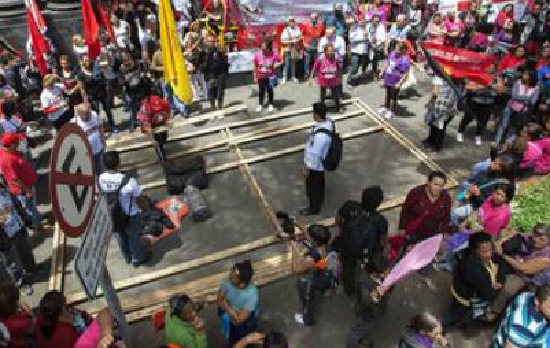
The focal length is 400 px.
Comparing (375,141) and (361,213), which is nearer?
(361,213)

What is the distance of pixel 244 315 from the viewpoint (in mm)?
4060

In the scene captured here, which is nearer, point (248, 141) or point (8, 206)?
point (8, 206)

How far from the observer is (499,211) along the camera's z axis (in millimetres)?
5095

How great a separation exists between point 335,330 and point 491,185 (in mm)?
2727

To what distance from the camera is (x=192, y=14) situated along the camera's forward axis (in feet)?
44.0

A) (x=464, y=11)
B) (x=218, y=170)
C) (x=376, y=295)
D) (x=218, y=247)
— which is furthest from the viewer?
(x=464, y=11)

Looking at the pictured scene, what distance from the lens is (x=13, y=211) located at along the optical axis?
5.07m

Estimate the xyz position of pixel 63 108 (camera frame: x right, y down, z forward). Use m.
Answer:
(-4.22, -1.30, 7.66)

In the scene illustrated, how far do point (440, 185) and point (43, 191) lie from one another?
680 cm

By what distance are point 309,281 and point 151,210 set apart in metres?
2.82

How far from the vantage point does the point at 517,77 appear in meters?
8.09

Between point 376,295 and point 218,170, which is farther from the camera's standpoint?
point 218,170

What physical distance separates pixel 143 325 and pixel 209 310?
2.77ft

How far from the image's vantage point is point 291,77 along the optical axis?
11.8m

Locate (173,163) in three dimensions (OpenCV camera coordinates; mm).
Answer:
(-1949, -205, 7571)

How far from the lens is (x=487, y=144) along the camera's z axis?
8.90 m

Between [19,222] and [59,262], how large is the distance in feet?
3.19

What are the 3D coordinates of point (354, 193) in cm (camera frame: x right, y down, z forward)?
(141, 34, 745)

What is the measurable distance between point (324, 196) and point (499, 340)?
11.7ft

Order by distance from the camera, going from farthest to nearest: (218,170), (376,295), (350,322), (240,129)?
(240,129) → (218,170) → (350,322) → (376,295)

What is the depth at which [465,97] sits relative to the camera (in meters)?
8.19

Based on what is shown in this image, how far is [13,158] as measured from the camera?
215 inches
